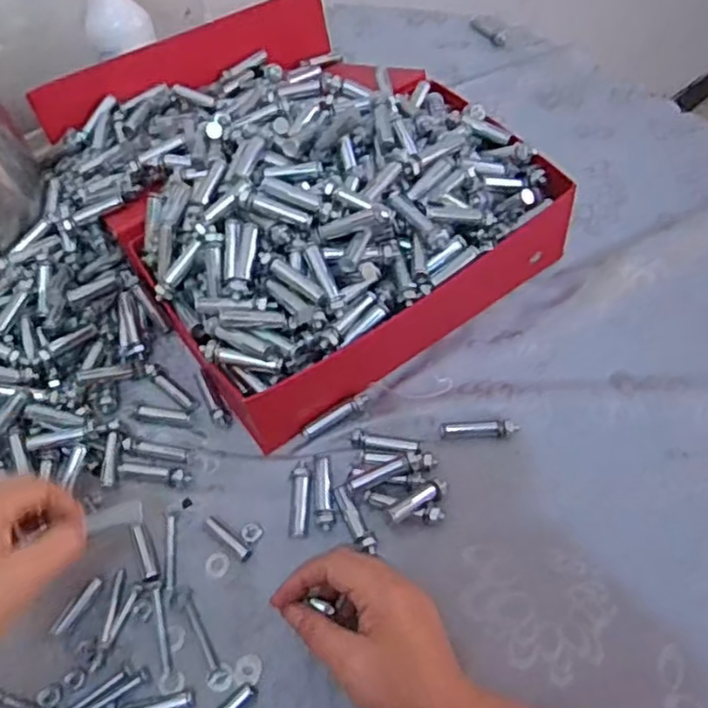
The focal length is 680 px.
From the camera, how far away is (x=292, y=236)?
471 millimetres

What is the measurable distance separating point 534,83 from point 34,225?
49.3cm

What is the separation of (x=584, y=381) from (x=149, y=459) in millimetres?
326

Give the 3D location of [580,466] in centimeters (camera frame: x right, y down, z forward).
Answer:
(15.8, 7.8, 46.6)

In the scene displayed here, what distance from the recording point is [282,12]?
70.2 centimetres

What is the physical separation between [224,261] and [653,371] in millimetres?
324

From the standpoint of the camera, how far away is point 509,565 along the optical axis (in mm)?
434

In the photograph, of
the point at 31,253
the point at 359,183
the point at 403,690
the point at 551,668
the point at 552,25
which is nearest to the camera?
the point at 403,690

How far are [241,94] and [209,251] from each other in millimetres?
241

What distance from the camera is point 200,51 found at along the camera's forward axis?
68.2cm

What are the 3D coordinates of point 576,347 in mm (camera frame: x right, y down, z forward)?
(171, -5, 517)

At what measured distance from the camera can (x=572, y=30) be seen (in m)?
1.090

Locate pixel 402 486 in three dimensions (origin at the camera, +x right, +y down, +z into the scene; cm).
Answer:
(3.4, 9.2, 46.8)

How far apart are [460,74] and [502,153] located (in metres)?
0.228

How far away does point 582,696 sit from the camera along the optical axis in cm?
38.7

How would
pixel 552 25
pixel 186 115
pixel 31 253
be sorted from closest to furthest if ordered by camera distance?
pixel 31 253 < pixel 186 115 < pixel 552 25

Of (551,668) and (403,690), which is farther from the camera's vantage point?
(551,668)

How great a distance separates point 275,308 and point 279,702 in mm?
247

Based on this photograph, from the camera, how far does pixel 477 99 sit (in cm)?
70.3

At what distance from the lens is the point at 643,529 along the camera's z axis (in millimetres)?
437

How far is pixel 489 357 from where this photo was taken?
20.50 inches

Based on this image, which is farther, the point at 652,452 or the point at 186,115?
the point at 186,115

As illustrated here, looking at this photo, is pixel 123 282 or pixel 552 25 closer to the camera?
pixel 123 282
